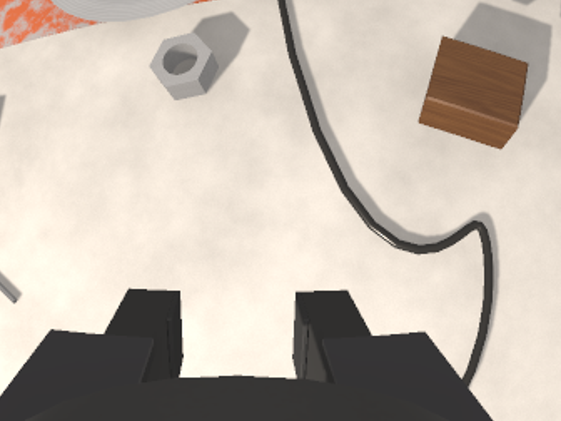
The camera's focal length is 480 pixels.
| the point at [339, 156] depth from viewpoint | 0.29 meters. |
| the block at [475, 94] z distance from camera | 0.25 meters. |
| farther from camera (the nut at [177, 55] vs the point at [383, 274]) | The nut at [177, 55]. |
